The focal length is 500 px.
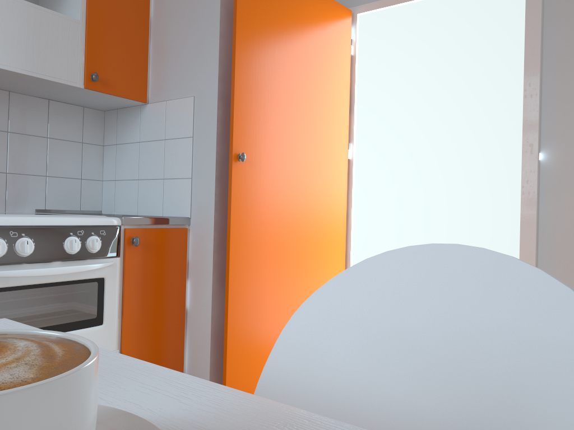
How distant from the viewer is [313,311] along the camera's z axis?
0.56 metres

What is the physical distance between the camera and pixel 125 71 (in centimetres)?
232

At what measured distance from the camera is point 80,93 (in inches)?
88.7

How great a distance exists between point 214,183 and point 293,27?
86 cm

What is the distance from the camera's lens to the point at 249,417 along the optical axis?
0.29 metres

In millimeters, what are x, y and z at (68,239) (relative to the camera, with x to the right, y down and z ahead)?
(-717, 105, 1746)

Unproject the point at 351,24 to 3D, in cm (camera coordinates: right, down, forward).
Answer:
(44, -102, 274)

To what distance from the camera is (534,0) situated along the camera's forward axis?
2.23 meters

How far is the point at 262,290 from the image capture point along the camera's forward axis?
2.24 metres

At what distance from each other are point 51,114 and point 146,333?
118 centimetres

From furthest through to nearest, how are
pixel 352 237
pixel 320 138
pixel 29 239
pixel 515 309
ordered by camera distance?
pixel 352 237 → pixel 320 138 → pixel 29 239 → pixel 515 309

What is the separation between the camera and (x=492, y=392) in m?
0.36

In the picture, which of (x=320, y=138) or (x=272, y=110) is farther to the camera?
(x=320, y=138)

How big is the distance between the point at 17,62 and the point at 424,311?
6.50 ft

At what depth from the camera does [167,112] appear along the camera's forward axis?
2348mm

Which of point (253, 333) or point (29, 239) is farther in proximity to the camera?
point (253, 333)

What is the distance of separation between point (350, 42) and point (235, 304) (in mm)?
1581

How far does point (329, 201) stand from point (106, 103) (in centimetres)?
124

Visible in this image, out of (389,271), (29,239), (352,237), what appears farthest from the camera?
(352,237)

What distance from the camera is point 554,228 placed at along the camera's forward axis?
219 centimetres

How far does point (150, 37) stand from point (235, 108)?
2.31ft

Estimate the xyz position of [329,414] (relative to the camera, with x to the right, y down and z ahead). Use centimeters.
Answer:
(6, 21, 50)

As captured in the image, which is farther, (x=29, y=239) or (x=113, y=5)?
(x=113, y=5)
